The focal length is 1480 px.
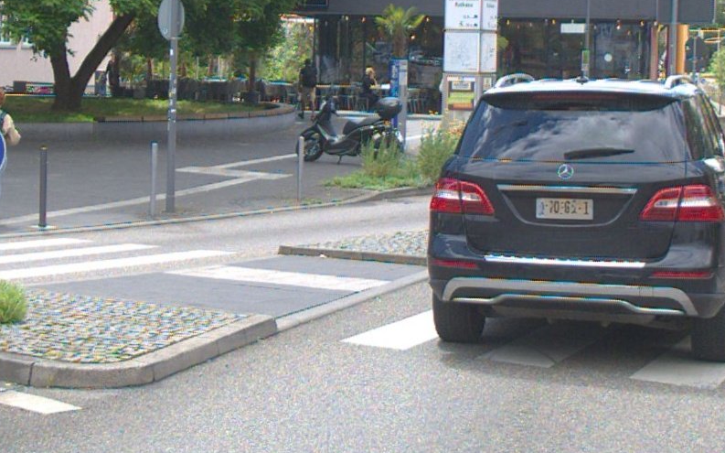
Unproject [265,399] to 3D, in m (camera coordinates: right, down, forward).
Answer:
(-0.52, 0.88, 7.94)

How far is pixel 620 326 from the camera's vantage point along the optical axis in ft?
30.2

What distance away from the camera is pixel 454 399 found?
8.15 meters

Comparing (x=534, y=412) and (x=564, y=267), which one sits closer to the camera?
(x=534, y=412)

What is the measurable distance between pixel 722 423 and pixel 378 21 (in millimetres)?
38374

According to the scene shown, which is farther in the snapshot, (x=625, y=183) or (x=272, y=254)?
(x=272, y=254)

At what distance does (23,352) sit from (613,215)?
3.55 metres

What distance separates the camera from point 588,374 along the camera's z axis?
9076 mm

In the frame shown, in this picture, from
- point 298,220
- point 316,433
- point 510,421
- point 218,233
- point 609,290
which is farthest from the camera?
point 298,220

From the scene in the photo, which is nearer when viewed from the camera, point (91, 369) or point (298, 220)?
point (91, 369)

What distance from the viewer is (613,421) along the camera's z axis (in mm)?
7807

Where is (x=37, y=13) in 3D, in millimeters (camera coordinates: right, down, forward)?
(-5854, -3645, 26074)

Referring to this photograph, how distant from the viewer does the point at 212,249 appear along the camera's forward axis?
52.8ft

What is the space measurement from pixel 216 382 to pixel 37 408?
1.18 meters

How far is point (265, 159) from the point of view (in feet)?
93.7

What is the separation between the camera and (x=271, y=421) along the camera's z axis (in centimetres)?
749

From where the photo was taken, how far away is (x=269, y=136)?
35.4 meters

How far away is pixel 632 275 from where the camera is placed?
867 centimetres

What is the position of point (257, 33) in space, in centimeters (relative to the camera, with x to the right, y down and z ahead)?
(-263, -459, 3661)

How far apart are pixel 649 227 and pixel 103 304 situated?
13.1 ft

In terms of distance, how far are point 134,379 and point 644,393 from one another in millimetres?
2838

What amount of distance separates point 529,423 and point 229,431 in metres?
1.52

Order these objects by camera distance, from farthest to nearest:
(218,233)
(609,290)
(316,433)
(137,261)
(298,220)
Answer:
1. (298,220)
2. (218,233)
3. (137,261)
4. (609,290)
5. (316,433)
